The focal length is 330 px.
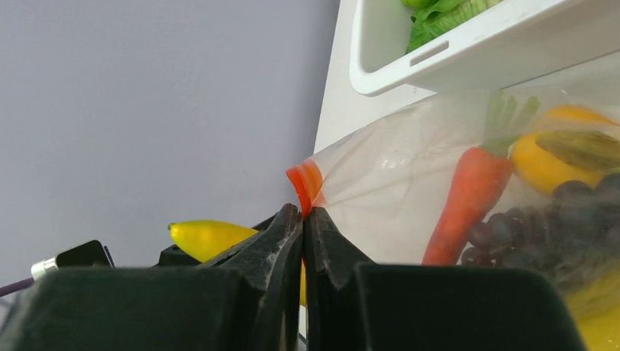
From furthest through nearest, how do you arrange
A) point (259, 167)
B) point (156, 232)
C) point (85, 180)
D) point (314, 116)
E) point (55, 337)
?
point (314, 116) > point (259, 167) > point (156, 232) > point (85, 180) > point (55, 337)

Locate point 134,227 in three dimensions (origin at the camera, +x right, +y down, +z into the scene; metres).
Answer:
(-0.309, 0.092, 0.582)

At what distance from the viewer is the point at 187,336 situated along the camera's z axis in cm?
3.0

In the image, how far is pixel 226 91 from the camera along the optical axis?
64.5 cm

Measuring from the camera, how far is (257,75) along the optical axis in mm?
675

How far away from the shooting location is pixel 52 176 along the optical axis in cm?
52.0

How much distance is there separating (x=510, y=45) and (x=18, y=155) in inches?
25.60

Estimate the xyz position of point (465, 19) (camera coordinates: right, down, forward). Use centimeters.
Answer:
(14.3, -14.4, 30.4)

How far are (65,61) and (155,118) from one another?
153 mm

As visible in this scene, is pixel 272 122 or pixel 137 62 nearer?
pixel 137 62

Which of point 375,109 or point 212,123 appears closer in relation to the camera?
point 375,109

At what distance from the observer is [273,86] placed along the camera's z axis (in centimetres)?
69.2

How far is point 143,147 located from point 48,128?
0.448 feet

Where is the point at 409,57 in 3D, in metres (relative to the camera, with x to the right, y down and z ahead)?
(0.083, -0.099, 0.277)

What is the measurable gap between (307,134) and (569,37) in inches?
20.73

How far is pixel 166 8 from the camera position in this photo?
584 mm

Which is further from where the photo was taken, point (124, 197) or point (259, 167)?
point (259, 167)

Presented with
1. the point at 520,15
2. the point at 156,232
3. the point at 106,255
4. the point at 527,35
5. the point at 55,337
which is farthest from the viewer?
the point at 156,232

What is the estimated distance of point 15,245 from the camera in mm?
506

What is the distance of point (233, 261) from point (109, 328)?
56mm

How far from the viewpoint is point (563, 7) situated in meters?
0.184

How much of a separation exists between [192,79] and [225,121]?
0.315ft

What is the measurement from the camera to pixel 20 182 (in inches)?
19.80
